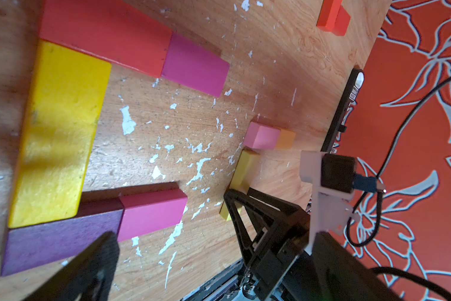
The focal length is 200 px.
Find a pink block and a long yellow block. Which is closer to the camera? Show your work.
Pink block: at (152, 210), depth ≈ 16.2 cm
Long yellow block: at (69, 83), depth ≈ 9.8 cm
Depths: 9.8 < 16.2
Closer: long yellow block
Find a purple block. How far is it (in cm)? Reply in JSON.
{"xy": [194, 67], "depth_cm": 14.4}
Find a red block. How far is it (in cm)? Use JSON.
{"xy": [89, 21], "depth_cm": 9.5}
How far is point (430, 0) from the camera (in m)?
0.539
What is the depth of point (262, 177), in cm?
32.8
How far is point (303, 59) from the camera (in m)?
0.290
